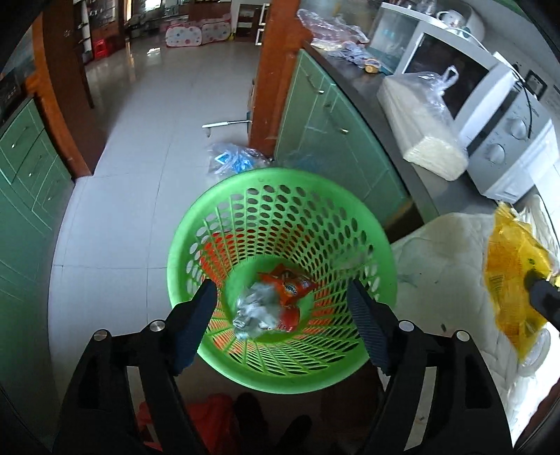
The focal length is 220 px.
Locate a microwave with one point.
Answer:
[490, 105]

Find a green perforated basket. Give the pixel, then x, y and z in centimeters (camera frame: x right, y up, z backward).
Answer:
[280, 175], at (-0.2, 6.8, -28.4)

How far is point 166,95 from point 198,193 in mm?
1265

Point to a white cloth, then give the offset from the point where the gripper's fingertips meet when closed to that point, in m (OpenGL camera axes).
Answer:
[448,252], offset (0.206, 0.002, -0.077)

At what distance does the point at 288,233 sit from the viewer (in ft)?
1.276

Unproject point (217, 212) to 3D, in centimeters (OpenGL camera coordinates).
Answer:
(-8.2, 1.7, -26.7)

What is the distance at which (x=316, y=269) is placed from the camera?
41.1 cm

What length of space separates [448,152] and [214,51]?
3364 millimetres

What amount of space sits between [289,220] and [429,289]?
0.799ft

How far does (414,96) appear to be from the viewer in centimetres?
25.7

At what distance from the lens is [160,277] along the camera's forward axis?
0.813 meters

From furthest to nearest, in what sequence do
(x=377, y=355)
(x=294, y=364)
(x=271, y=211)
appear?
(x=271, y=211) > (x=294, y=364) > (x=377, y=355)

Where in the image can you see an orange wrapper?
(291, 287)

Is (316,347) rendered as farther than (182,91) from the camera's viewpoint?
No

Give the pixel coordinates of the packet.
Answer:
(515, 277)

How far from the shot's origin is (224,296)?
407 millimetres

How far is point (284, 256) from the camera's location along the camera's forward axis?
1.496 ft

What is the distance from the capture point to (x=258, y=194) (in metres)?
0.300

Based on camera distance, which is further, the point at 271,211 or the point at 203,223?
the point at 271,211

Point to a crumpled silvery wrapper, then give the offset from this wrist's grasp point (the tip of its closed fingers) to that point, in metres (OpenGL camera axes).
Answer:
[256,312], offset (-0.047, -0.120, -0.236)

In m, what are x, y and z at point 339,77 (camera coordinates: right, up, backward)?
(0.143, 0.369, -0.431)

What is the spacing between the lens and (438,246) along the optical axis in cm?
22.0

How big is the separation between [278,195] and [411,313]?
267 millimetres
